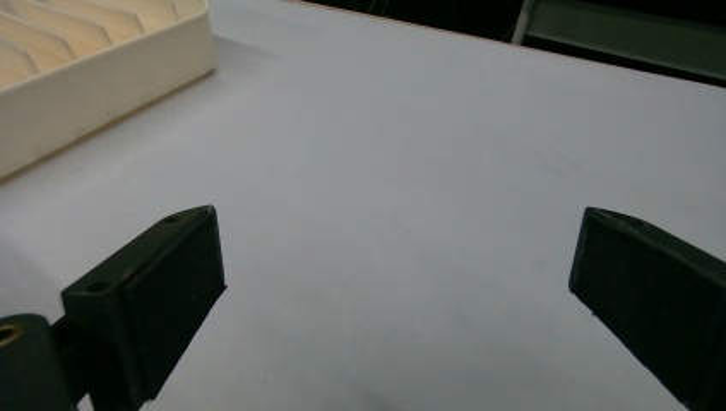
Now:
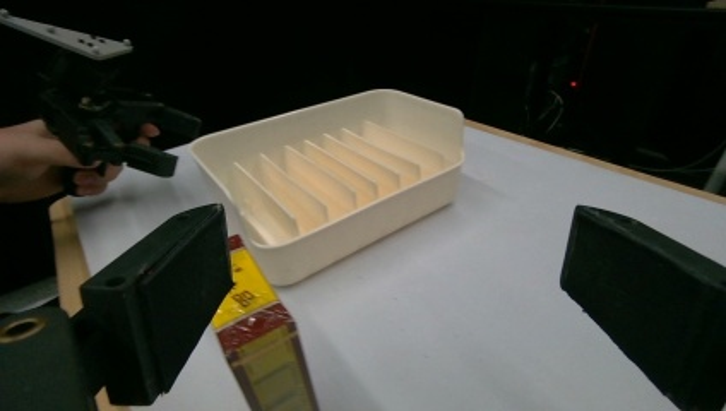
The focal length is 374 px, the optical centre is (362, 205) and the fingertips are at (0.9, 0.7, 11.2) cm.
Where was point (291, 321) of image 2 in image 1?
out of view
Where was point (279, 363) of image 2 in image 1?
out of view
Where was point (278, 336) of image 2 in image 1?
out of view
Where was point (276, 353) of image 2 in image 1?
out of view
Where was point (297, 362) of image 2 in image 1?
out of view
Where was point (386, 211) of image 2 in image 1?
[98, 79]
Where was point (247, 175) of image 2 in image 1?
out of view
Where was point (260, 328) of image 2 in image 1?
out of view
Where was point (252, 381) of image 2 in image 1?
out of view
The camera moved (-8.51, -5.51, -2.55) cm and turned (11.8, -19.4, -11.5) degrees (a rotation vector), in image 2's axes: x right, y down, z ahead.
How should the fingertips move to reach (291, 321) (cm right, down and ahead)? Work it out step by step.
Same point in image 1: out of view, so can't triangulate
Depth ≈ 12.0 cm
Right of the camera = (x - centre x) * depth / focal length = (291 - 362) * 12.0 / 374 = -2.3 cm
Down from the camera = (y - centre y) * depth / focal length = (321 - 205) * 12.0 / 374 = 3.7 cm
Offset = (right, down, depth) - fingertips = (-2.3, 3.7, 12.0) - (0.9, 0.7, 11.2) = (-3.2, 3.0, 0.8) cm
Between the fingers? no
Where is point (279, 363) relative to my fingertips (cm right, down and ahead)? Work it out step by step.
Same point in image 1: out of view, so can't triangulate
Depth ≈ 12.6 cm
Right of the camera = (x - centre x) * depth / focal length = (279 - 362) * 12.6 / 374 = -2.8 cm
Down from the camera = (y - centre y) * depth / focal length = (363 - 205) * 12.6 / 374 = 5.3 cm
Offset = (right, down, depth) - fingertips = (-2.8, 5.3, 12.6) - (0.9, 0.7, 11.2) = (-3.7, 4.6, 1.4) cm
Between the fingers? no
